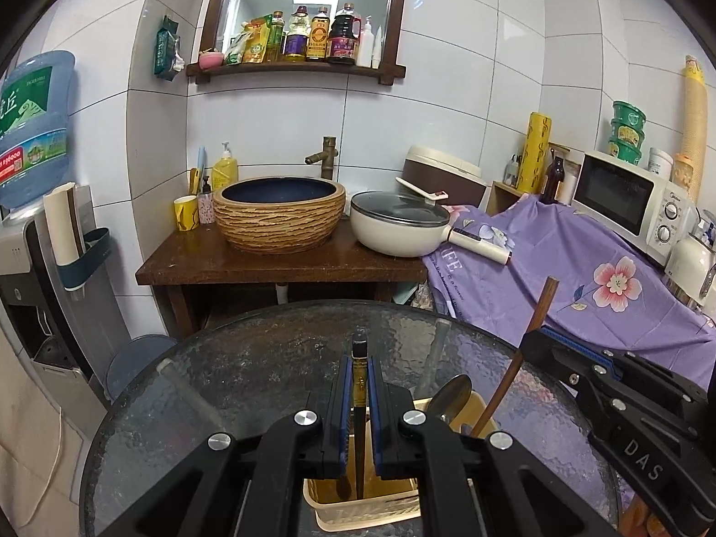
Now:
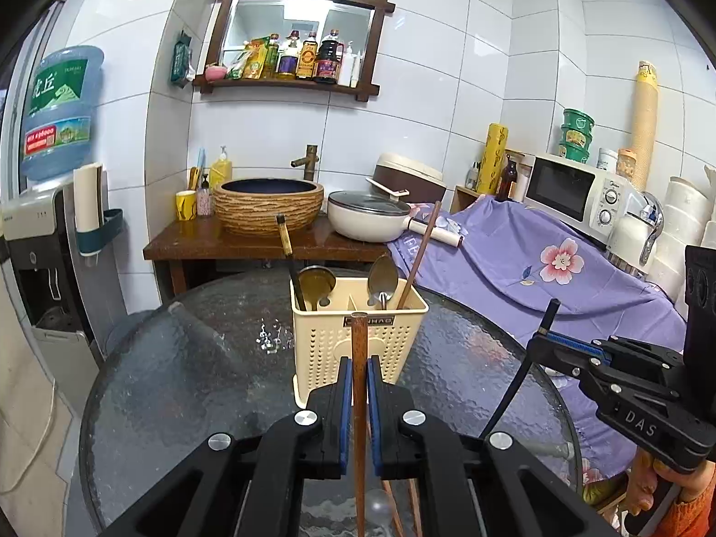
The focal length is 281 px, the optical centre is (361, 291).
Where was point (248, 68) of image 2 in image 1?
[248, 51]
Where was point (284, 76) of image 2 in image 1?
[292, 58]
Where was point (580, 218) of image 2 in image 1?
[636, 232]
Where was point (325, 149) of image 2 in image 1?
[345, 140]
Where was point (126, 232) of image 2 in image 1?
[117, 252]
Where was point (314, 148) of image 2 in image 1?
[332, 140]
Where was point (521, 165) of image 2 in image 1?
[567, 162]
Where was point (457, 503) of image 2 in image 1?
on the gripper
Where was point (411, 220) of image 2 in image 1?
[451, 231]
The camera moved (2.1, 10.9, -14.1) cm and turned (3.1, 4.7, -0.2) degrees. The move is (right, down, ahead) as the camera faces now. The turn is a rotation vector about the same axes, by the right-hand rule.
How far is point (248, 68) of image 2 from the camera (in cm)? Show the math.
Same point in image 1: (248, 51)
Lens distortion: too large to triangulate
Estimated depth ≈ 75.1 cm
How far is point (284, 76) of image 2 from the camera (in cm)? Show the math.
Same point in image 1: (292, 58)
Lens distortion: too large to triangulate
Estimated depth ≈ 81.1 cm
